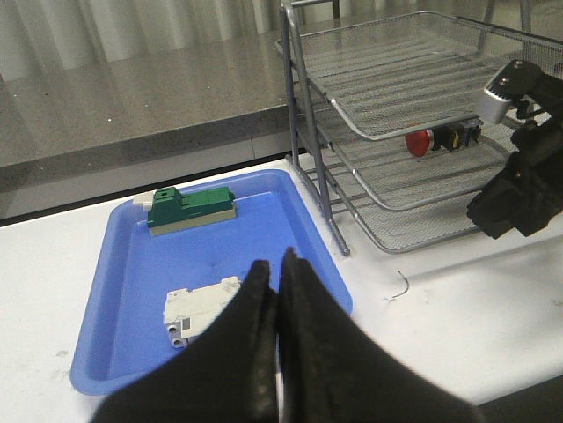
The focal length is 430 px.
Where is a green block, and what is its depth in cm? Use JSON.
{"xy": [174, 211], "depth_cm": 58.5}
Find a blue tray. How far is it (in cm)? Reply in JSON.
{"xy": [124, 343], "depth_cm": 43.7}
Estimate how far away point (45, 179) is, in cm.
66.9
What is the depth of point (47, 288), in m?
0.535
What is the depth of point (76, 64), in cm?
115.7
